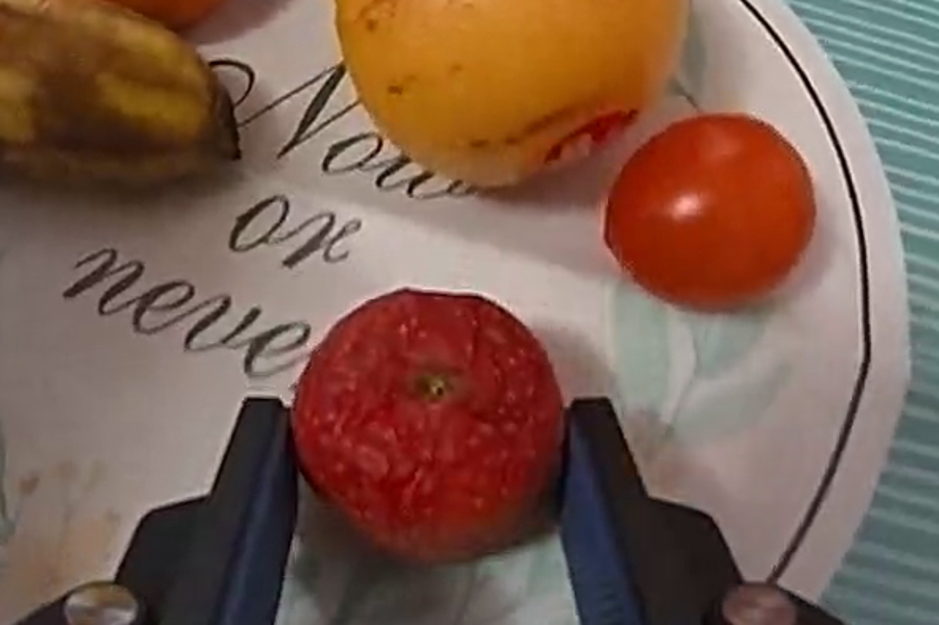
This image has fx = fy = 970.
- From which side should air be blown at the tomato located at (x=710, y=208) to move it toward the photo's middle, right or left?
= right
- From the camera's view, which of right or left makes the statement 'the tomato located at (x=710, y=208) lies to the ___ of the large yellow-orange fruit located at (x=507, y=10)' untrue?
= left
